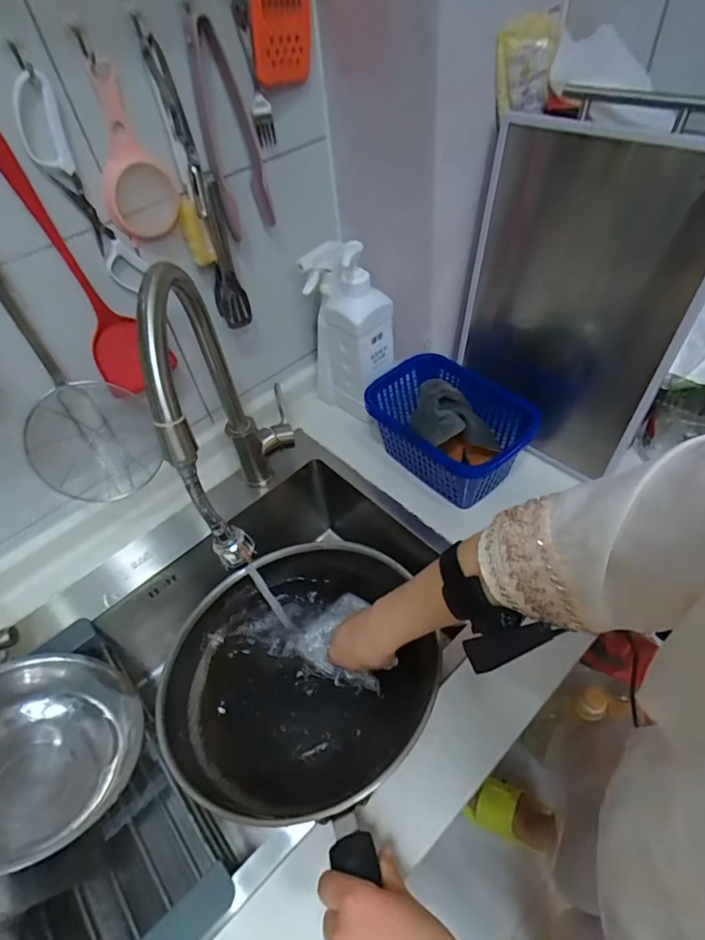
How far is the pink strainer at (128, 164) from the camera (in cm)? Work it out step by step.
Endpoints: (89, 63), (177, 223)
Real size: about 18.8 cm
Size in pixels = sqrt((177 - 89)^2 + (223 - 63)^2) = 183 px
Focal length: about 480 px
Distance from the camera = focal length * real size / size in pixels = 480 * 18.8 / 183 = 49.3 cm
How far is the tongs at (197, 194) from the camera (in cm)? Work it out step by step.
Endpoints: (136, 13), (231, 328)
Real size: about 38.2 cm
Size in pixels = sqrt((231 - 136)^2 + (328 - 13)^2) = 329 px
Distance from the camera = focal length * real size / size in pixels = 480 * 38.2 / 329 = 55.7 cm
